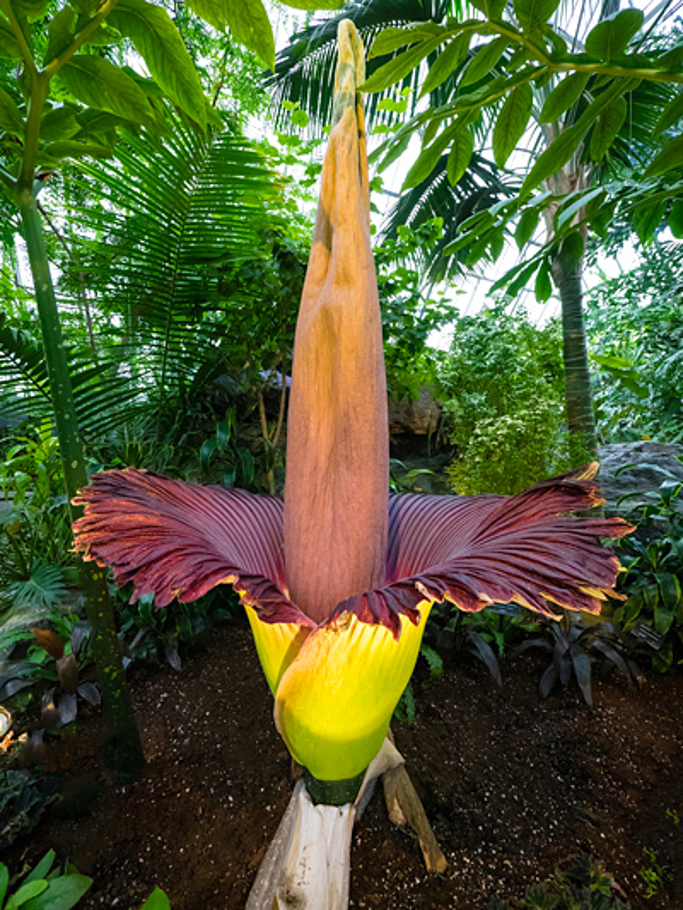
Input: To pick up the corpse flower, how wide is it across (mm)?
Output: 1101mm
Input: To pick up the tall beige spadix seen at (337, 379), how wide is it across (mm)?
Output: 182mm
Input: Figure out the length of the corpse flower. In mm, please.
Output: 1575mm
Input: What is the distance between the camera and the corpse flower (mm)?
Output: 1194mm
